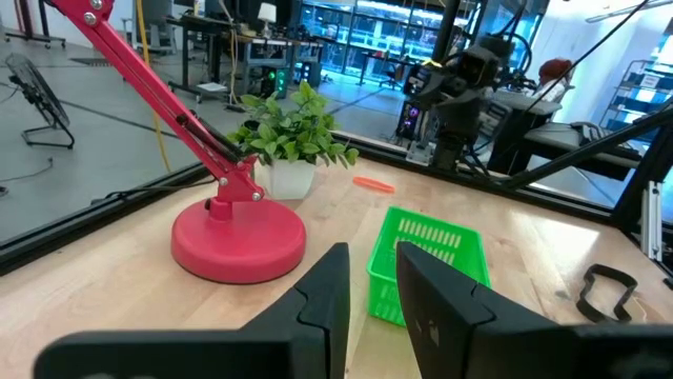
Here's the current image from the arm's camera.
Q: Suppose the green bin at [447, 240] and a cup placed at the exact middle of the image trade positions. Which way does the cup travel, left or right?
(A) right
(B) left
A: (A) right
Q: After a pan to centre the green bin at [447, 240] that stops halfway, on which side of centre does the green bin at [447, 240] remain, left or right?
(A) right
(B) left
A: (A) right
